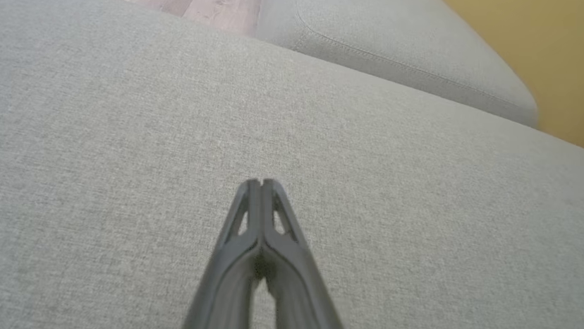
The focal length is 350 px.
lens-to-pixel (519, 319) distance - 0.215 m
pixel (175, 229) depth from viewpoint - 0.174 m
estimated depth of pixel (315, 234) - 0.203 m
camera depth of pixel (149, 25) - 0.331 m
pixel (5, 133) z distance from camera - 0.176 m
